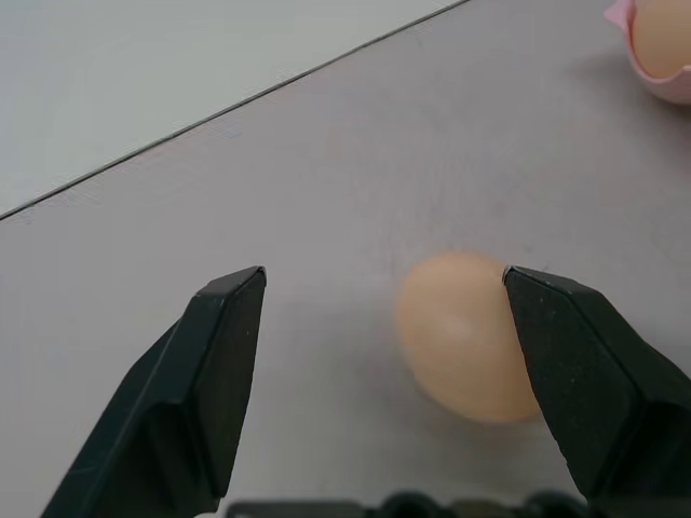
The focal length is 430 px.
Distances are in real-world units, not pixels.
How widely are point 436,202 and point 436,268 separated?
2.00 inches

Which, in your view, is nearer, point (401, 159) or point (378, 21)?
point (401, 159)

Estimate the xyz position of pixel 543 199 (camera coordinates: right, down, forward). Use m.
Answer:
(0.069, -0.022, 0.146)

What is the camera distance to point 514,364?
0.098 m

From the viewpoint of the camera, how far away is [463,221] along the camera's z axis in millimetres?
150

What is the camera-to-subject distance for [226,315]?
0.073 meters

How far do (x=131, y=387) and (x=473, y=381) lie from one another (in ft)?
0.238

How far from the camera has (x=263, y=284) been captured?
0.104 metres

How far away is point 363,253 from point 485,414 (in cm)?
7.2

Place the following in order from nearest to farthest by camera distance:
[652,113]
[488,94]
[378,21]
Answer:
[652,113]
[488,94]
[378,21]

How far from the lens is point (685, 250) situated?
0.413 ft

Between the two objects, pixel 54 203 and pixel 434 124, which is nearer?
pixel 434 124

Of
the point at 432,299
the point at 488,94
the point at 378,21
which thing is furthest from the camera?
the point at 378,21

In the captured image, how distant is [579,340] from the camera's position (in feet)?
0.237

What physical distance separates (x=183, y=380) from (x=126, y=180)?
0.580 feet

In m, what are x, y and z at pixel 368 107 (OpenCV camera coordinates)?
(0.010, -0.069, 0.187)

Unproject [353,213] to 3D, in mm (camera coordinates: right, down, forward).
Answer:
(3, -19, 164)

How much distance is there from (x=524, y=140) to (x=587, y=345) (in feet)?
0.361

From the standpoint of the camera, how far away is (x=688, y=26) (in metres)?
0.120

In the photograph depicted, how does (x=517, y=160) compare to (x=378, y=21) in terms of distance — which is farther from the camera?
(x=378, y=21)

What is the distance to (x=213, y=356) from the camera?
6.6 cm

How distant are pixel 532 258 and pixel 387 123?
0.084m

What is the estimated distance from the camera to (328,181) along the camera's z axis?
174 mm
